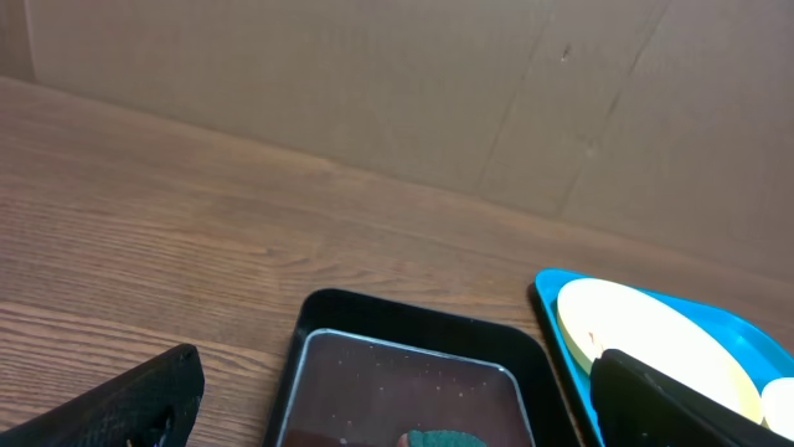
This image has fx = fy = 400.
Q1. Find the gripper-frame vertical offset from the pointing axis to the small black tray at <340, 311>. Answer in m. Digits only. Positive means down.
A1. 0.122

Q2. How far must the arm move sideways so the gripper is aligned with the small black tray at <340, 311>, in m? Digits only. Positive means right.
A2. -0.043

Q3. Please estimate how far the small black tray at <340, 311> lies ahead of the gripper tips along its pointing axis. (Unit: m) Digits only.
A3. 0.176

